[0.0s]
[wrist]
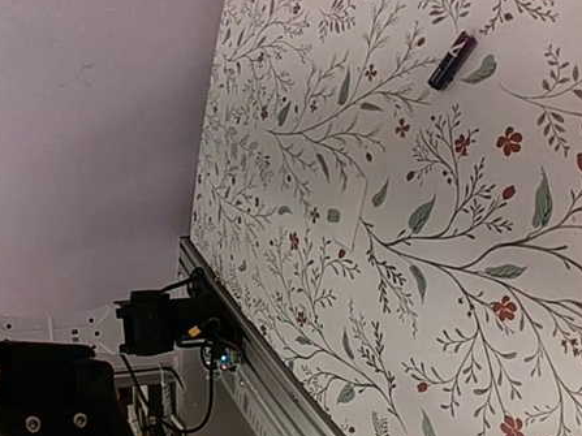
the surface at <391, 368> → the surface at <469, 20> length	25.3 centimetres
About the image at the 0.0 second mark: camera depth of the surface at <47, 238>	68.8 centimetres
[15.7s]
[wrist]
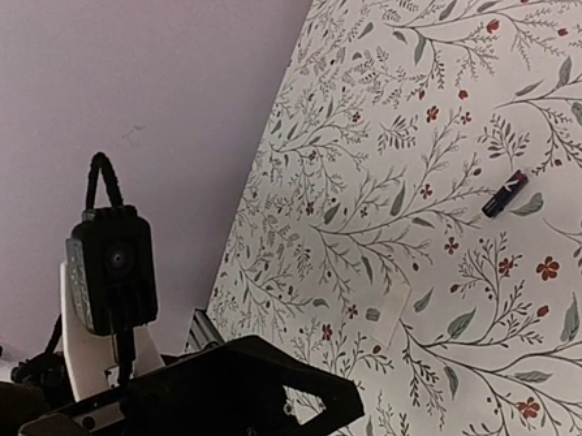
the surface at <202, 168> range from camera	77.0 centimetres
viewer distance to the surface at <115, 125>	69.0 centimetres
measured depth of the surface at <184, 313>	82.0 centimetres
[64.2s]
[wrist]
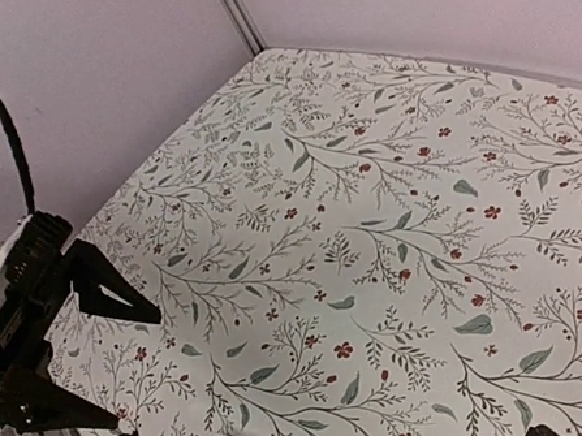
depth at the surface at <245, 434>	37.6 centimetres
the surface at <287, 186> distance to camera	57.2 centimetres
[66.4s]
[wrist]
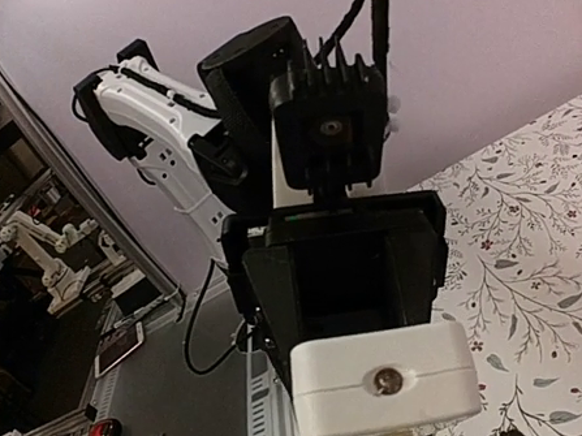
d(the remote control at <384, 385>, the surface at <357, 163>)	10.0 centimetres
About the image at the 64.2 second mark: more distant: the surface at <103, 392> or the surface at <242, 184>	The surface at <242, 184>
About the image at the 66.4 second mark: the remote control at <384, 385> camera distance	7.9 centimetres
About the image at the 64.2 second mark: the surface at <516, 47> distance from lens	51.6 centimetres
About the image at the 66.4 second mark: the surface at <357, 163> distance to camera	16.4 centimetres
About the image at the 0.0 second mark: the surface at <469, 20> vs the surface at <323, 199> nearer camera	The surface at <469, 20>
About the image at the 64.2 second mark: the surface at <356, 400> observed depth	35.6 centimetres
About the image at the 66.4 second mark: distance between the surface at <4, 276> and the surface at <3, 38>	326.9 centimetres
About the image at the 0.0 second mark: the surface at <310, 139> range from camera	42.0 centimetres
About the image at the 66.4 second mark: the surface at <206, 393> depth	64.1 centimetres
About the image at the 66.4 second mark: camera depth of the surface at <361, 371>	7.8 centimetres
